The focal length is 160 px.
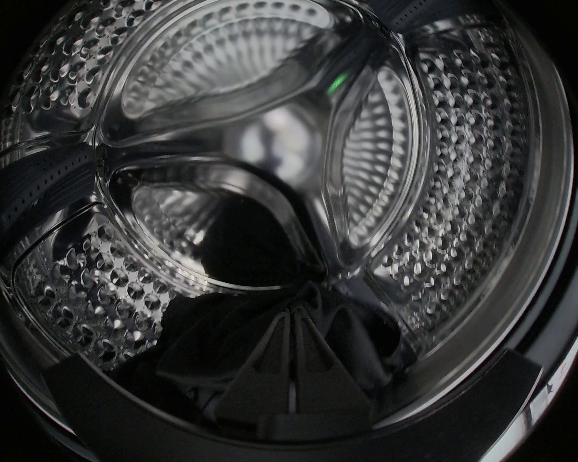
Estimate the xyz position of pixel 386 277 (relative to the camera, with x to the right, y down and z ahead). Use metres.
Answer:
(0.175, 0.084, 0.244)

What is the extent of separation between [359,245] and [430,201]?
14.7 centimetres

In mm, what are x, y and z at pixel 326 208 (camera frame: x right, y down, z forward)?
(47, -27, 192)

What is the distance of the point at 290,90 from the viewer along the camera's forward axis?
119 mm

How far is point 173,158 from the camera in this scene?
0.138 m

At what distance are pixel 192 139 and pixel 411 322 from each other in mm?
391

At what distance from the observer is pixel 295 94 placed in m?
0.121

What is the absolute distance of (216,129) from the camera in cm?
12.7

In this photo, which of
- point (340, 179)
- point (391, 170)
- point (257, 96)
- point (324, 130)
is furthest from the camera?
point (391, 170)

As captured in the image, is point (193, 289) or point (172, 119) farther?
point (193, 289)

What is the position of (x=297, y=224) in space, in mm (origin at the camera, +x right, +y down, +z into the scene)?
(11, -7, 192)

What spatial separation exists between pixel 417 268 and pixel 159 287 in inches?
15.69

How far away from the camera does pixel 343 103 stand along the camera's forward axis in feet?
0.443

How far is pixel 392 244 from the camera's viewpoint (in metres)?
0.251

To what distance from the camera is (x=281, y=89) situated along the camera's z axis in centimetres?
11.8

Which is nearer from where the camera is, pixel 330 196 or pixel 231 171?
pixel 231 171

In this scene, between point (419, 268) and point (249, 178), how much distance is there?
0.279m

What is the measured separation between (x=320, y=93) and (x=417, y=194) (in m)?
0.230

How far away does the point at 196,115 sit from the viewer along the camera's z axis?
4.69 inches

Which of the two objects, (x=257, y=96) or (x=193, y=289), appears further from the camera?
(x=193, y=289)

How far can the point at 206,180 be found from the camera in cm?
15.4

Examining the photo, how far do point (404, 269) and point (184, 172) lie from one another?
343mm

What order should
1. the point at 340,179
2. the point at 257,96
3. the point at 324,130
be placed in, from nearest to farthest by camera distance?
the point at 257,96, the point at 324,130, the point at 340,179
